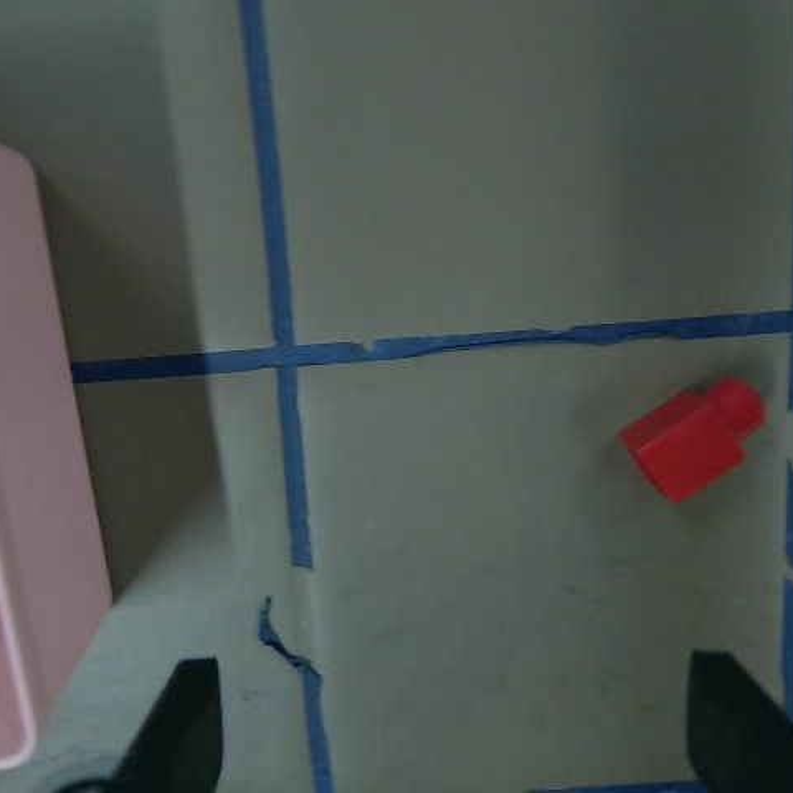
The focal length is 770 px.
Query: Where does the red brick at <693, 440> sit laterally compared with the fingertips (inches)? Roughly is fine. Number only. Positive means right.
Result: +5
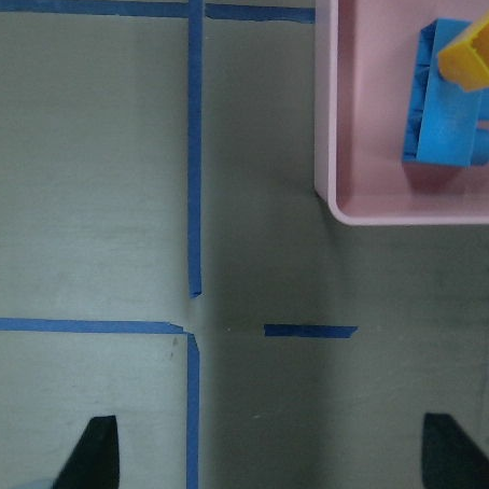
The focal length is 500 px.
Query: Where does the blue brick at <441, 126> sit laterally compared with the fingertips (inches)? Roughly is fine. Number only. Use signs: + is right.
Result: +5
